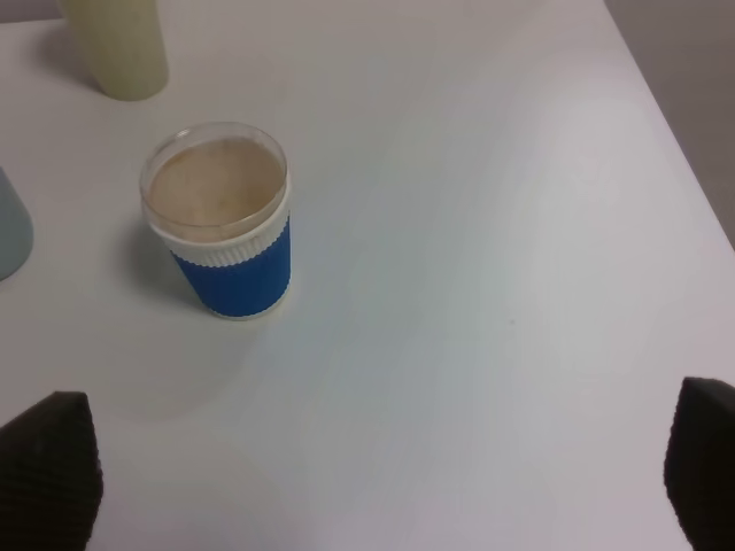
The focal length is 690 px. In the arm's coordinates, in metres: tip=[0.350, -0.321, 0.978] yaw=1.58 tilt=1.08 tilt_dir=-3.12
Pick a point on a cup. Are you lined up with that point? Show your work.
Cup: at (236, 263)
Spot straight below the gripper: below the picture
Offset right in the picture ≈ -0.071 m
Offset up in the picture ≈ 0.174 m
Picture right, in the arm's axes = (cos(yaw), sin(yaw)) = (cos(1.58), sin(1.58)) = (-0.009, 1.000)
Picture up, in the arm's axes = (-sin(yaw), cos(yaw)) = (-1.000, -0.009)
Move = offset right × picture right + offset up × picture up = -0.071 × (-0.009, 1.000) + 0.174 × (-1.000, -0.009) = (-0.173, -0.073) m
Goal = tip + move = (0.350, -0.321) + (-0.173, -0.073) = (0.177, -0.394) m
Distance to move = √((-0.173)² + (-0.073)²) = 0.188 m
Lined up (within 0.02 m)? 0.188 ≥ 0.02, so no
